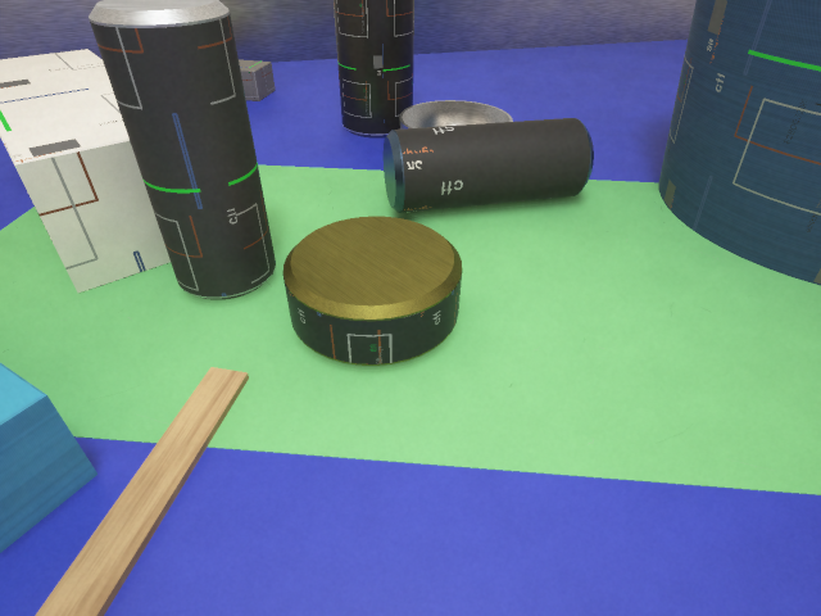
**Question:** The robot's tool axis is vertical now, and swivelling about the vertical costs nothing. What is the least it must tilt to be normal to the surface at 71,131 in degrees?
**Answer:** 0°

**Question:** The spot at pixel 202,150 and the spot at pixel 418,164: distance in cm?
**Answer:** 13.4 cm

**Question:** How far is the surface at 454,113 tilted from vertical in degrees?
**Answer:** 15°

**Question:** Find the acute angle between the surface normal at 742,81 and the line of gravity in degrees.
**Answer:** 84°

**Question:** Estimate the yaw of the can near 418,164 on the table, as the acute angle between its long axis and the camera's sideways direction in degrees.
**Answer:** 12°

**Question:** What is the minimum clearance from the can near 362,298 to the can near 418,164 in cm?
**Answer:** 4.7 cm

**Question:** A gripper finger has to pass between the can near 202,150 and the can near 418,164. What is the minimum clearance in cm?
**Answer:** 8.4 cm

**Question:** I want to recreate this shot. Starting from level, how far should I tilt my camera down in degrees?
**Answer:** 39°

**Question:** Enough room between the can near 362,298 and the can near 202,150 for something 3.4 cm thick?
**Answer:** no

